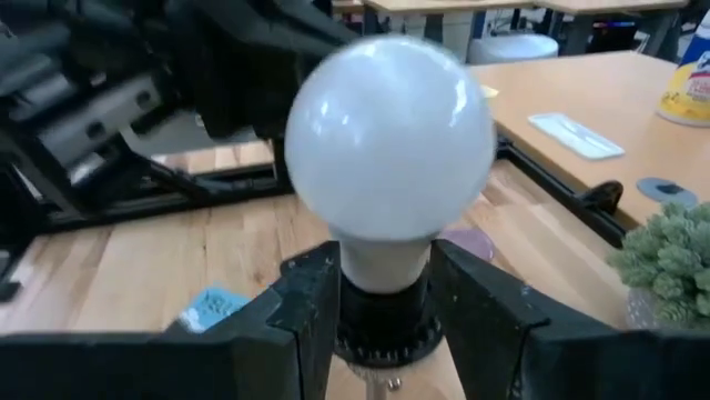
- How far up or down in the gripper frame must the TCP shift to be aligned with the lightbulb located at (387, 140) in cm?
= 4.0 up
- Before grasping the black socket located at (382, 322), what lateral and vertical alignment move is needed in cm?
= 0.2 left, then 2.1 down
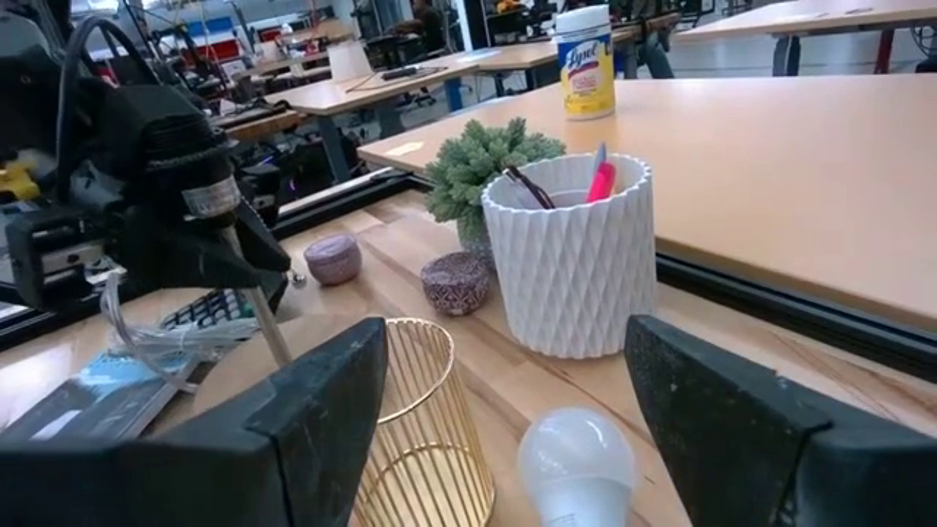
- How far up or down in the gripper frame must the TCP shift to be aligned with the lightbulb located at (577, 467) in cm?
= 11.0 down
